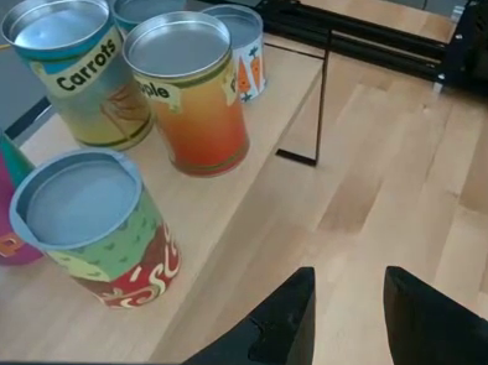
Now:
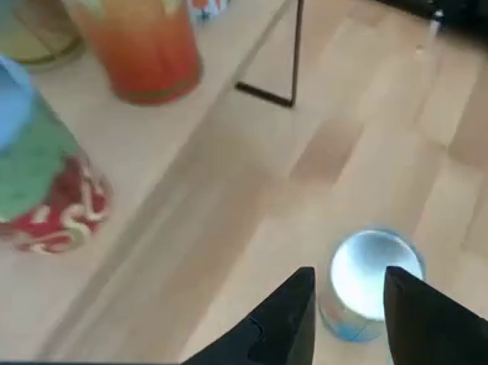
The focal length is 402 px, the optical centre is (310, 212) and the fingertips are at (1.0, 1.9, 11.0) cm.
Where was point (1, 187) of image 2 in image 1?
[115, 253]
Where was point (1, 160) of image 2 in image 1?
[119, 232]
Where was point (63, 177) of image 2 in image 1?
[153, 242]
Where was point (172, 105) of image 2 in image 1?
[225, 175]
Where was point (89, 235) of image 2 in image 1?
[164, 289]
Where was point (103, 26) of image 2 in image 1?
[177, 118]
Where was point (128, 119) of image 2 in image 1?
[189, 189]
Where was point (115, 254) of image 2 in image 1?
[185, 305]
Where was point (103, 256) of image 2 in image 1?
[177, 306]
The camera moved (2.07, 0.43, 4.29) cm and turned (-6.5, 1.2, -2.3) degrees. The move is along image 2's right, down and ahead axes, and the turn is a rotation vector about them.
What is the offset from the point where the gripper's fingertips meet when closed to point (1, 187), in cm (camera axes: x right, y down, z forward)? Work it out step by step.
Match in image 1: (115, 253)
Lens distortion: small
With the camera's turn undone = (115, 253) rotated by (6.5, -1.2, 2.3) degrees = (105, 199)
Shift in x = 105 - 1 = 104 px
Pixels from centre = 105 - 310 = -205 px
Depth = (focal length * move right - pixels from centre * move ahead) / shift = (402 * 2.07 - (-205) * 4.29) / 104 = (832.14 - (-879.45)) / 104 = 1711.59 / 104 = 16.5 cm
Right of the camera: about -12.9 cm
Down from the camera: about -1.0 cm
From the fingertips = (right, down, depth) - fingertips = (-12.9, -1.0, 16.5) - (1.0, 1.9, 11.0) = (-13.9, -2.9, 5.5) cm
If I closed now, would that point be between the fingertips? no
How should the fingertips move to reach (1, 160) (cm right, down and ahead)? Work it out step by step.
Match in image 1: (119, 232)
Lens distortion: small
With the camera's turn undone = (119, 232) rotated by (6.5, -1.2, 2.3) degrees = (108, 178)
Shift in x = 108 - 1 = 107 px
Pixels from centre = 108 - 310 = -202 px
Depth = (focal length * move right - pixels from centre * move ahead) / shift = (402 * 2.07 - (-202) * 4.29) / 107 = (832.14 - (-866.58)) / 107 = 1698.72 / 107 = 15.9 cm
Right of the camera: about -12.4 cm
Down from the camera: about -2.1 cm
From the fingertips = (right, down, depth) - fingertips = (-12.4, -2.1, 15.9) - (1.0, 1.9, 11.0) = (-13.4, -4.0, 4.9) cm
If I closed now, would that point be between the fingertips? no
